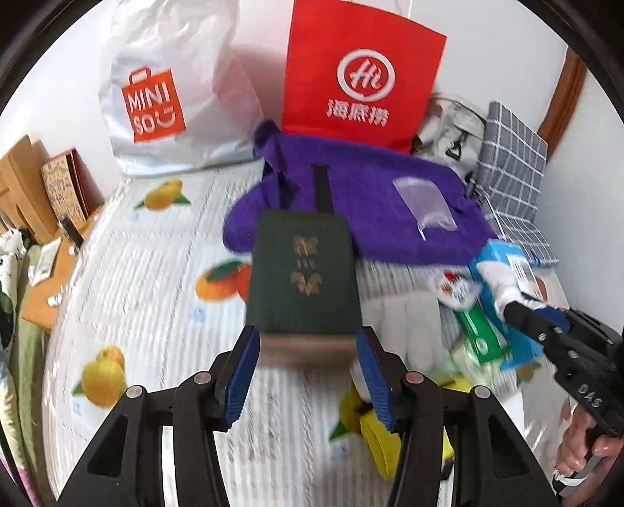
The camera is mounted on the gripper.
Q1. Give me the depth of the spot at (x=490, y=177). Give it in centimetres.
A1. approx. 30.8 centimetres

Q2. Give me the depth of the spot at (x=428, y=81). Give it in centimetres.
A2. approx. 24.6 centimetres

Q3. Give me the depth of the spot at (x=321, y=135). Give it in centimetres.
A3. approx. 34.0 centimetres

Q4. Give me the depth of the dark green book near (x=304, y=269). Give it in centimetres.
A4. approx. 16.9 centimetres

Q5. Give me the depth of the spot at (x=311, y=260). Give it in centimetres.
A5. approx. 17.4 centimetres

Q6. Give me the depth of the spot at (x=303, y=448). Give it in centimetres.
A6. approx. 15.1 centimetres

